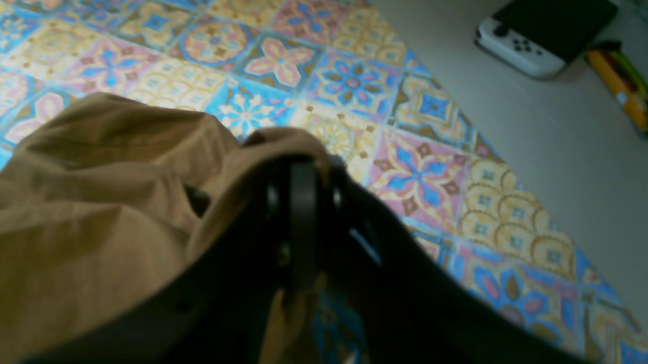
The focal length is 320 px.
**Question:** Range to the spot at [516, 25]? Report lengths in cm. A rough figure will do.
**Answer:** 39 centimetres

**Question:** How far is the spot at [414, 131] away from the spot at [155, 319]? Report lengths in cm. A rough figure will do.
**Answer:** 31 centimetres

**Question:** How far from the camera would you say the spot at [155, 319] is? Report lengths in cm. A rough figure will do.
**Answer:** 5 centimetres

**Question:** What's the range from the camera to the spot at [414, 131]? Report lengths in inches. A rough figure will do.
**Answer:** 13 inches

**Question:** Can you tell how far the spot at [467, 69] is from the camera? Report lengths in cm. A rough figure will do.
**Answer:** 38 centimetres

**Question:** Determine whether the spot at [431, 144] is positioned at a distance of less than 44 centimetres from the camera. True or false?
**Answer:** true

